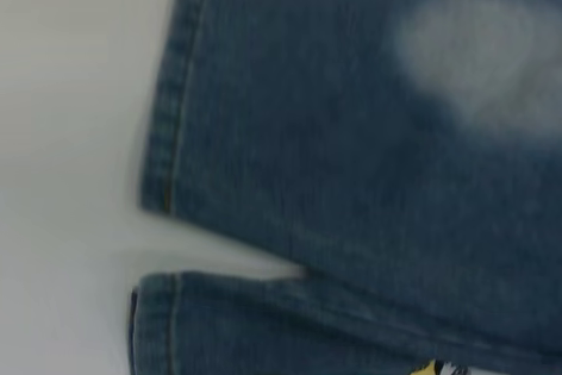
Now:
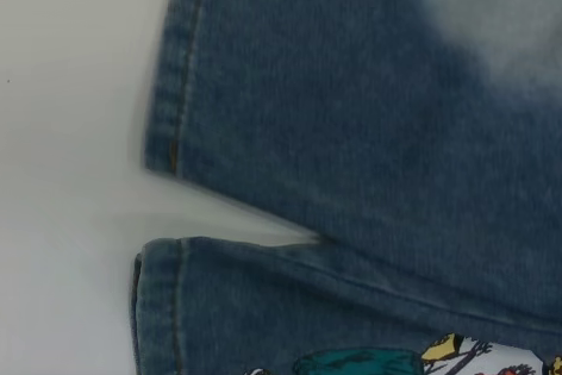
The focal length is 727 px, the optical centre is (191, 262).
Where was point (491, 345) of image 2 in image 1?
[469, 370]
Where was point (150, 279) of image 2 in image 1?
[146, 310]
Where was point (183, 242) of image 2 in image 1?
[177, 275]
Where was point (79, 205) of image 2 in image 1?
[79, 243]
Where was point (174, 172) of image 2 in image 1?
[168, 211]
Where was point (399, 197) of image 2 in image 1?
[379, 232]
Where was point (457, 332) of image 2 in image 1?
[437, 358]
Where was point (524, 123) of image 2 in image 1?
[495, 163]
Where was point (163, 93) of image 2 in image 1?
[157, 140]
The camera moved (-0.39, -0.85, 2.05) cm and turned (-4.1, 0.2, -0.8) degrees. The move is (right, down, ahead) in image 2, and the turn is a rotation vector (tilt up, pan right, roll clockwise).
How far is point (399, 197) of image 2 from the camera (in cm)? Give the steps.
In image 1: (379, 232)
Lens distortion: small
Without the rotation = (379, 232) rotated by (4.1, -0.2, 0.8) degrees = (378, 182)
Disparity in x = 378 - 399 = -21 px
Pixels from centre = 378 - 191 = 187 px
Depth = (focal length * move right - pixels from centre * move ahead) / disparity = (727 * (-0.39) - 187 * 2.05) / (-21) = (-283.53 - 383.35) / (-21) = -666.88 / (-21) = 31.8 cm
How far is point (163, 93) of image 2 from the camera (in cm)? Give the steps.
In image 1: (157, 140)
Lens distortion: small
Without the rotation = (157, 140) rotated by (4.1, -0.2, 0.8) degrees = (156, 85)
Disparity in y = 85 - 93 = -8 px, too small to triangulate
Estimated depth ≈ 33.1 cm
